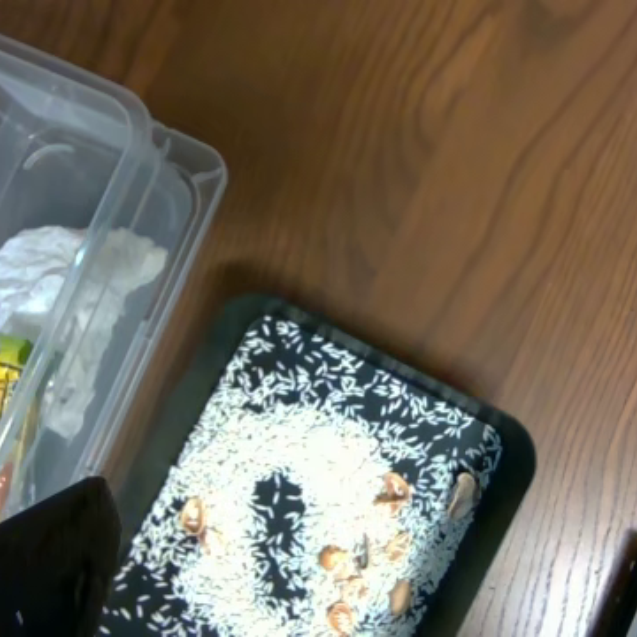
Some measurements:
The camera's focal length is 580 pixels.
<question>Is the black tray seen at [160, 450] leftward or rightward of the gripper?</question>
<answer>left</answer>
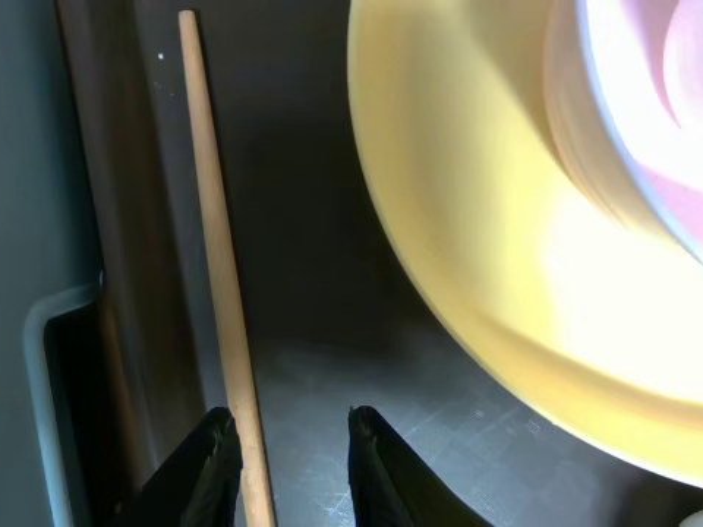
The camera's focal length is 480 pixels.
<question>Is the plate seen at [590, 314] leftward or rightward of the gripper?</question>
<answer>right</answer>
